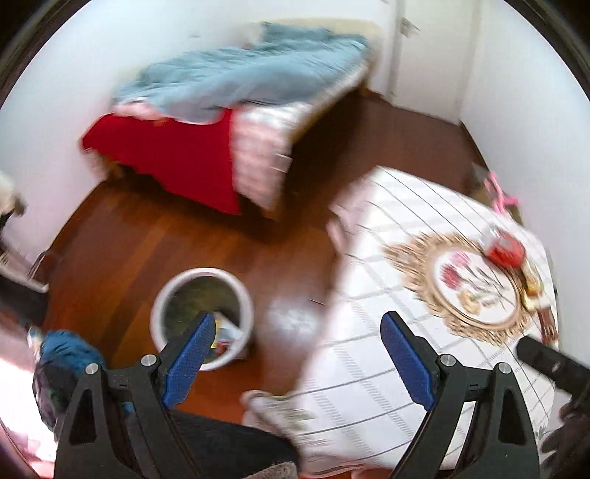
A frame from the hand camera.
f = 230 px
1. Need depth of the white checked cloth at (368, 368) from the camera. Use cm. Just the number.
25.1
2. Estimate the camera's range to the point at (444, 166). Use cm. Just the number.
124.8
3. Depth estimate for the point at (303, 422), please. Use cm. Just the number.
21.6
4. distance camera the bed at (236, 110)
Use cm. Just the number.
57.9
